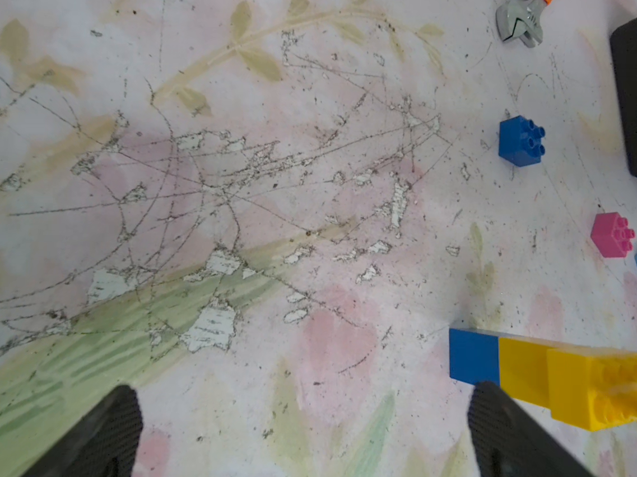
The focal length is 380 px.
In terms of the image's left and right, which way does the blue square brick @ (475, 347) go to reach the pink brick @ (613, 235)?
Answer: right
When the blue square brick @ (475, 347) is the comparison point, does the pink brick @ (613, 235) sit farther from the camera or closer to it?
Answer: farther
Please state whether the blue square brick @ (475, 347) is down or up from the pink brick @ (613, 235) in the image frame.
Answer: down
